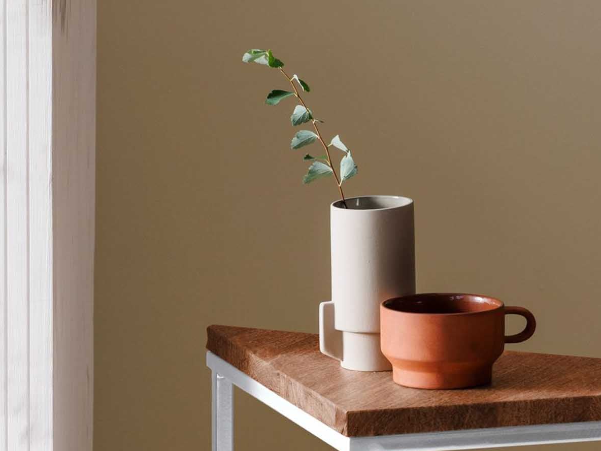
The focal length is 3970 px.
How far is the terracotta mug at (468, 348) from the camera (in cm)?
292.0
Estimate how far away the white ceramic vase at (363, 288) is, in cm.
297.9
